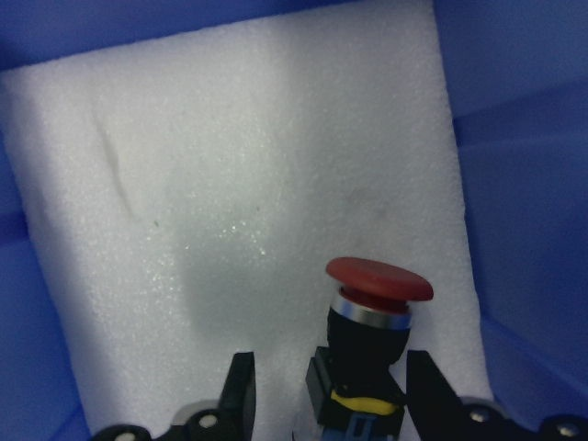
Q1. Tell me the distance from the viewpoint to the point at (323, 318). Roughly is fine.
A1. about 19 cm

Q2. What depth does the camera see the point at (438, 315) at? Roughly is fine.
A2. about 19 cm

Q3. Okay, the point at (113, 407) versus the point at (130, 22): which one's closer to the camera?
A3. the point at (130, 22)

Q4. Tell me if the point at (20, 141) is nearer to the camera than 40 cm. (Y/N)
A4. Y

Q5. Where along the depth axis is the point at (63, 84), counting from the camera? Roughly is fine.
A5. about 17 cm

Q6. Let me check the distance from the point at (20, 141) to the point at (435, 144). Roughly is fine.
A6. about 17 cm

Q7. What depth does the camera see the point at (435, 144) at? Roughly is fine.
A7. about 18 cm

